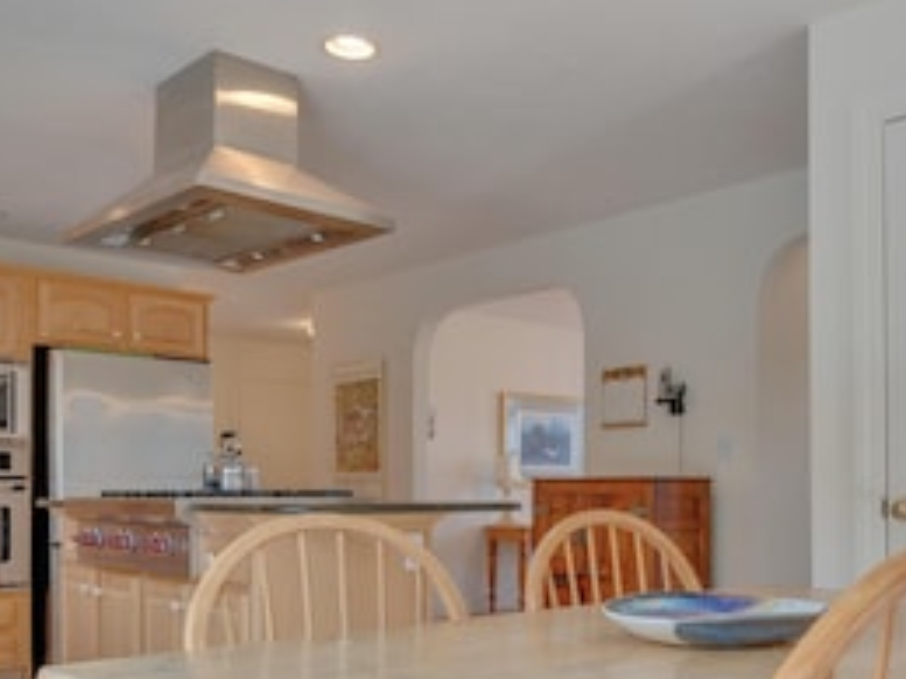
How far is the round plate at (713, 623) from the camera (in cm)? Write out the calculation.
Edge pixels: (601, 611), (824, 611)
Real size: about 29.7 cm
Size in the image = 824 - 601 = 223 px
Focal length: about 1020 px
Depth = focal length * real size / size in the image = 1020 * 29.7 / 223 = 135.8 cm
